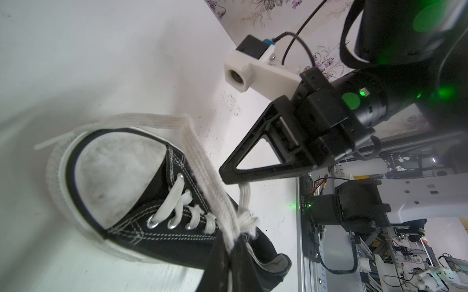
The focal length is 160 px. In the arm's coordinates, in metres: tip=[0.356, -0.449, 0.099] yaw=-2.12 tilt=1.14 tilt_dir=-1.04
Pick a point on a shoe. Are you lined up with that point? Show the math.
Shoe: pixel (124, 189)
Spot straight below the gripper: (181, 235)
Gap right in the picture: about -0.048 m
Gap up in the picture: about 0.025 m
Picture right, in the arm's axes = (cos(yaw), sin(yaw)) = (cos(-2.12), sin(-2.12)) = (-0.522, -0.853)
Picture up, in the arm's axes = (-sin(yaw), cos(yaw)) = (0.853, -0.522)
Move = gap right * picture right + gap up * picture up = -0.048 * (-0.522, -0.853) + 0.025 * (0.853, -0.522) = (0.046, 0.028) m
Goal = tip + move = (0.356, -0.449) + (0.046, 0.028) = (0.402, -0.421) m
Distance to move = sqrt(0.046^2 + 0.028^2) = 0.054 m
Lined up (within 0.02 m)? 0.054 >= 0.02, so no
